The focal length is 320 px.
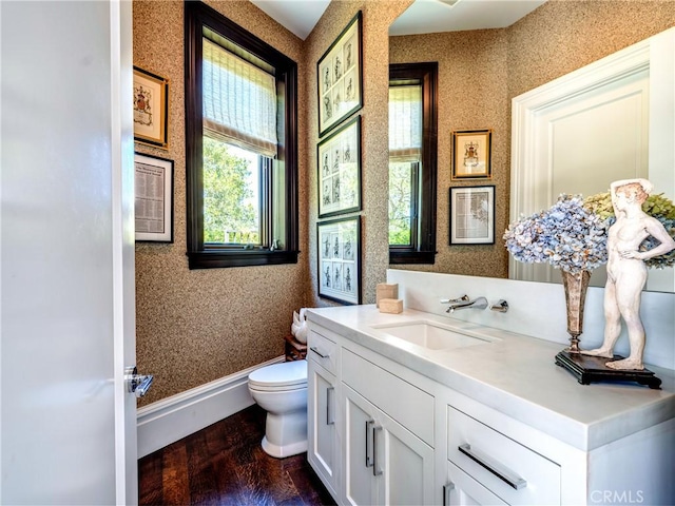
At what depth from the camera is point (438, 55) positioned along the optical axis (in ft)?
5.16

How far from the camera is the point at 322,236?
2.55m

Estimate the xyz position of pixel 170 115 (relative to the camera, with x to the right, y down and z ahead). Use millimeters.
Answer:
(-1036, -853, 1980)

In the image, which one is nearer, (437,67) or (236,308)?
(437,67)

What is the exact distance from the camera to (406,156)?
1782 mm

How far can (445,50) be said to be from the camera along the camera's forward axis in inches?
60.5

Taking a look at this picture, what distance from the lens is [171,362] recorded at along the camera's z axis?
200cm

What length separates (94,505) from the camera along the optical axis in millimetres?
556

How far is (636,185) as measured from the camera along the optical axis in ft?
2.42

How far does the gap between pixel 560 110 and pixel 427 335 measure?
3.31 feet

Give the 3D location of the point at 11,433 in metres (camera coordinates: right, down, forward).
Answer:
(-0.35, 0.19, 0.34)

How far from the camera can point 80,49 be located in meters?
0.53

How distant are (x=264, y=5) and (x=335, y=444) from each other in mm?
2922

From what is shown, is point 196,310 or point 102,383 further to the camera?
point 196,310

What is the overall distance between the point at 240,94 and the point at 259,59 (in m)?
0.37

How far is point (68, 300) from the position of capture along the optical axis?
0.47m

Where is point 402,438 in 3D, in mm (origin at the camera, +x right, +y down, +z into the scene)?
(205, 584, 1008)

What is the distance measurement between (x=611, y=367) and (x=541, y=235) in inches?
13.8

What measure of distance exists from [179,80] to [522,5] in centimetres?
189

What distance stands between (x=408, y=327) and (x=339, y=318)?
32 centimetres

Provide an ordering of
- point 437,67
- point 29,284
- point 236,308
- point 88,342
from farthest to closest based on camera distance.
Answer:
point 236,308 → point 437,67 → point 88,342 → point 29,284

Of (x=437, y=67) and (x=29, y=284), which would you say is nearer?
(x=29, y=284)

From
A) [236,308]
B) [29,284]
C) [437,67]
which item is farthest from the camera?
[236,308]
